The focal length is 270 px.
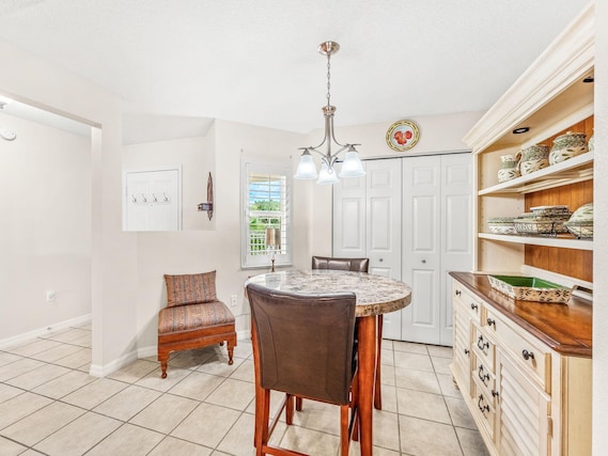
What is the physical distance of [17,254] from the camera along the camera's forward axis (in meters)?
2.87

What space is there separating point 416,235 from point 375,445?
2112mm

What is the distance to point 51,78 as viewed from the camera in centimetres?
195

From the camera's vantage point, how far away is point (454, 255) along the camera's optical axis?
306 centimetres

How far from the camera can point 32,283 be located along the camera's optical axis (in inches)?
118

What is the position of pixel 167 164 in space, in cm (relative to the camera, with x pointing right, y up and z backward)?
(-195, 89, -379)

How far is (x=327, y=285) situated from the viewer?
175cm

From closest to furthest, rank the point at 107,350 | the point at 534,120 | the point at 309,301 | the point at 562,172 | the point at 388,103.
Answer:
the point at 309,301 < the point at 562,172 < the point at 534,120 < the point at 107,350 < the point at 388,103

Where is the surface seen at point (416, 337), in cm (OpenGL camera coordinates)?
(126, -124, -316)

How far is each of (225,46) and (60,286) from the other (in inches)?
137

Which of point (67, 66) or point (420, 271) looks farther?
point (420, 271)

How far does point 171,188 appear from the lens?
12.5 ft

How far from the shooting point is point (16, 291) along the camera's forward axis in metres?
2.85

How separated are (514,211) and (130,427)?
3.23m

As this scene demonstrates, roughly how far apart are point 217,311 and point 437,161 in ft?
9.20

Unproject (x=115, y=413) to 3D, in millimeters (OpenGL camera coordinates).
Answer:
(-1311, -1293, -1838)

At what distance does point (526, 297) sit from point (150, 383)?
8.84 ft

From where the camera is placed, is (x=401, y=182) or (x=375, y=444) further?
(x=401, y=182)

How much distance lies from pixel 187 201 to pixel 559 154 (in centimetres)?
373

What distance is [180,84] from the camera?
233 cm

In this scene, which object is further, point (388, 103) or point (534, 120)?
point (388, 103)

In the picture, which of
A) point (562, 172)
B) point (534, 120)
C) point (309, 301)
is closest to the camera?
point (309, 301)

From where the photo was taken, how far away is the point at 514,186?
2000 mm
